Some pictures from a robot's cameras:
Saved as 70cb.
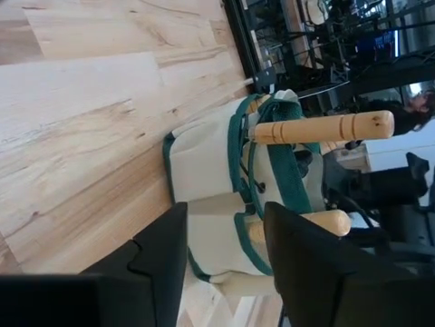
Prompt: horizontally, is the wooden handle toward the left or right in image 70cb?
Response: Right

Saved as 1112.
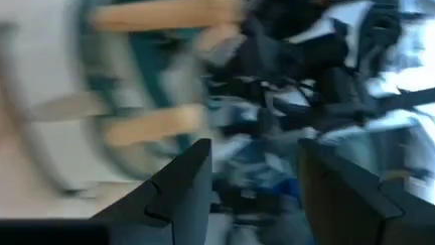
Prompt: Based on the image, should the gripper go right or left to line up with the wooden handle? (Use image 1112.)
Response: Left

